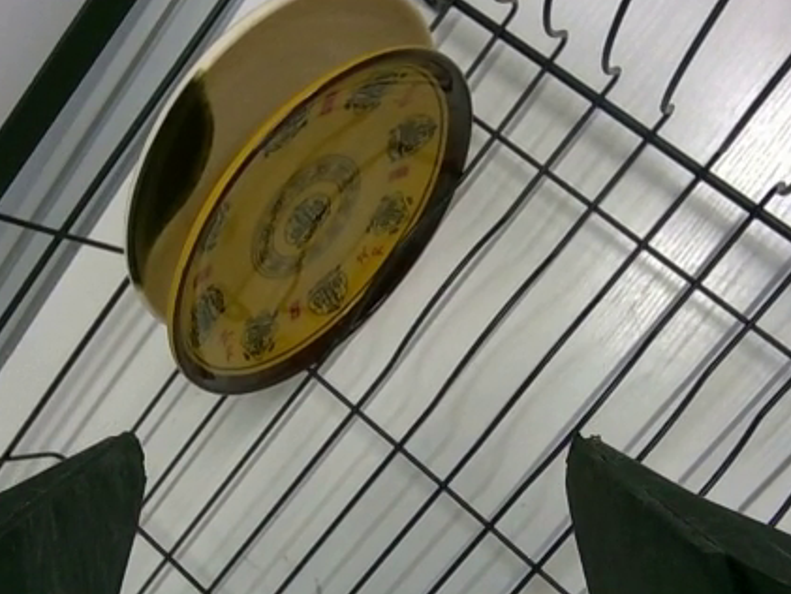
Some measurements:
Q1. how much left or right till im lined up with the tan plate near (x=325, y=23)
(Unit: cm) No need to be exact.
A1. Estimate: 1 centimeter to the left.

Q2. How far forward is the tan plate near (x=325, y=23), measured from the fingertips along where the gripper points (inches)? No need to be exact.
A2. Approx. 6 inches.

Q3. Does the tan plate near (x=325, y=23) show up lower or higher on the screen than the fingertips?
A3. In the shot, the tan plate near (x=325, y=23) appears higher than the fingertips.

